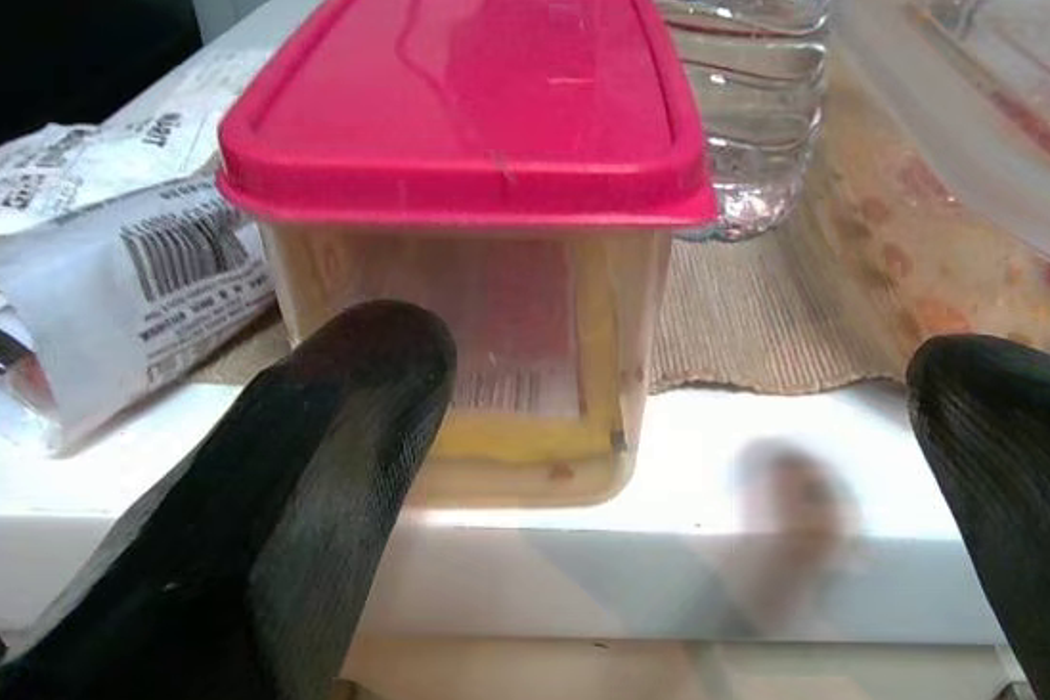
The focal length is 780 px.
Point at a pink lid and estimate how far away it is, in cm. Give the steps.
Position in the image: (438, 96)
Edges: (246, 93), (693, 101)
Apparent size = √((693 − 246)² + (101 − 93)²) = 447 px
True size ≈ 6.6 cm
Depth = focal length × true size ÷ apparent size = 780 × 6.6 ÷ 447 = 11.5 cm
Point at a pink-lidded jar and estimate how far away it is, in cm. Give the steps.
Position in the image: (467, 144)
Edges: (261, 224), (668, 245)
Apparent size = √((668 − 261)² + (245 − 224)²) = 408 px
True size ≈ 5.9 cm
Depth = focal length × true size ÷ apparent size = 780 × 5.9 ÷ 408 = 11.3 cm
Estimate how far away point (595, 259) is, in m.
0.118
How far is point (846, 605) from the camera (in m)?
0.145
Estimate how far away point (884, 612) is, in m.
0.145
